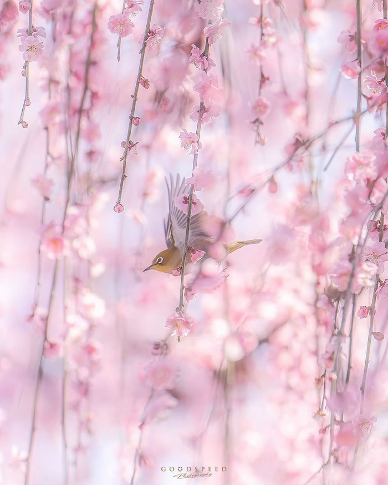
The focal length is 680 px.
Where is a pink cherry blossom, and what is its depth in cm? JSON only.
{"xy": [160, 374], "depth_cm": 57.1}
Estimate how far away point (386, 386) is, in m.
0.586
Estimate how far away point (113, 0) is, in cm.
71.4
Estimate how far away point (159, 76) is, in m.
0.712
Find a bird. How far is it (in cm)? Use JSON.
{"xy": [179, 232], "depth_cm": 56.3}
